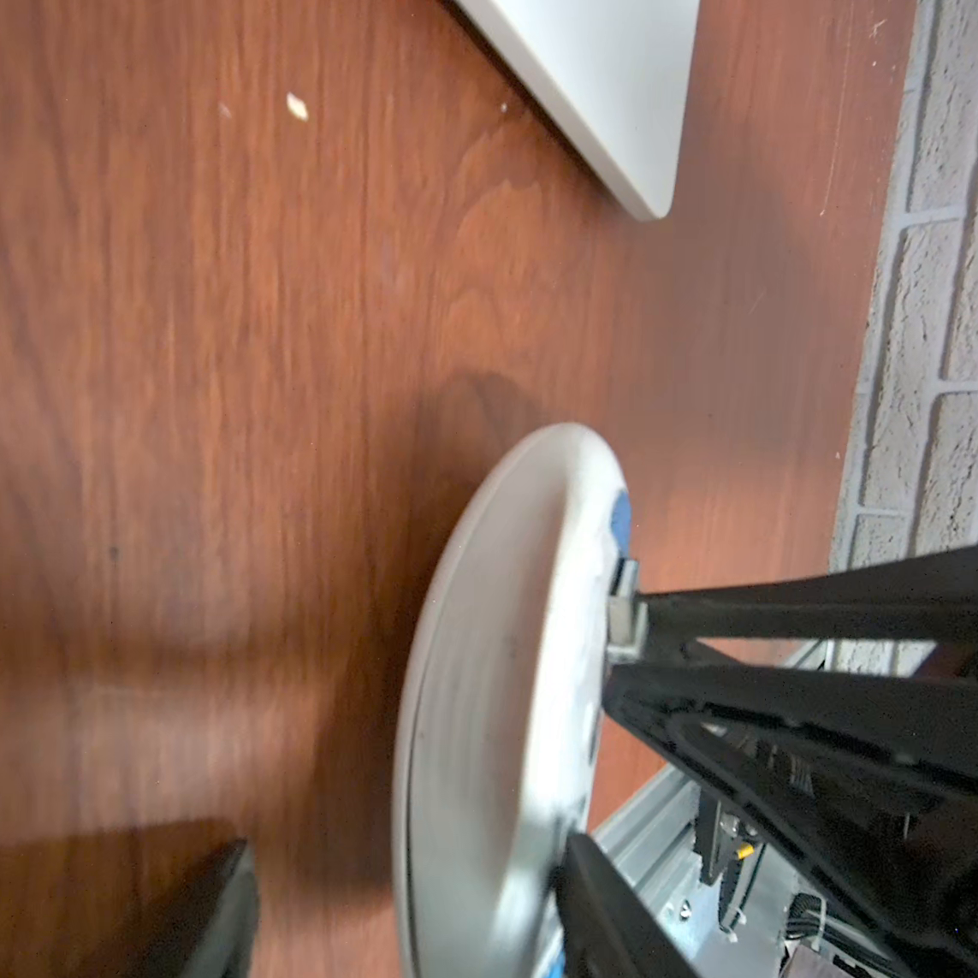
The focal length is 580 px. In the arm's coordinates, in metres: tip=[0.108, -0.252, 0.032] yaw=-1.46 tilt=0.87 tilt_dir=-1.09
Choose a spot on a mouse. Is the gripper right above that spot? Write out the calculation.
Mouse: pixel (485, 711)
Spot straight below the gripper: (413, 854)
Offset right in the picture ≈ 0.007 m
Offset up in the picture ≈ 0.024 m
Picture right, in the arm's axes = (cos(yaw), sin(yaw)) = (cos(-1.46), sin(-1.46)) = (0.111, -0.994)
Picture up, in the arm's axes = (-sin(yaw), cos(yaw)) = (0.994, 0.111)
Move = offset right × picture right + offset up × picture up = 0.007 × (0.111, -0.994) + 0.024 × (0.994, 0.111) = (0.025, -0.004) m
Goal = tip + move = (0.108, -0.252) + (0.025, -0.004) = (0.133, -0.256) m
Length of the move = √(0.025² + (-0.004)²) = 0.025 m
Lined up (within 0.02 m)? 0.025 ≥ 0.02, so no
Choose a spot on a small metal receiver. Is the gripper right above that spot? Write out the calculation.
Small metal receiver: pixel (625, 612)
Spot straight below the gripper: (413, 854)
Offset right in the picture ≈ 0.050 m
Offset up in the picture ≈ 0.030 m
Picture right, in the arm's axes = (cos(yaw), sin(yaw)) = (cos(-1.46), sin(-1.46)) = (0.111, -0.994)
Picture up, in the arm's axes = (-sin(yaw), cos(yaw)) = (0.994, 0.111)
Move = offset right × picture right + offset up × picture up = 0.050 × (0.111, -0.994) + 0.030 × (0.994, 0.111) = (0.035, -0.046) m
Goal = tip + move = (0.108, -0.252) + (0.035, -0.046) = (0.143, -0.298) m
Length of the move = √(0.035² + (-0.046)²) = 0.058 m
Lined up (within 0.02 m)? 0.058 ≥ 0.02, so no
